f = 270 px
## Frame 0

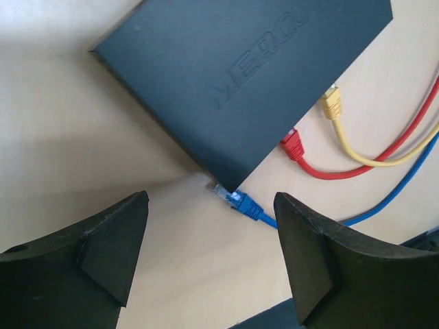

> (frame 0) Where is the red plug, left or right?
right
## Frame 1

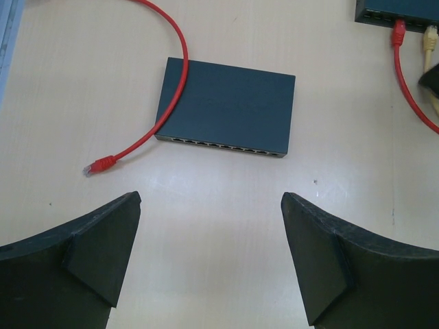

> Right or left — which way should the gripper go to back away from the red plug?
left
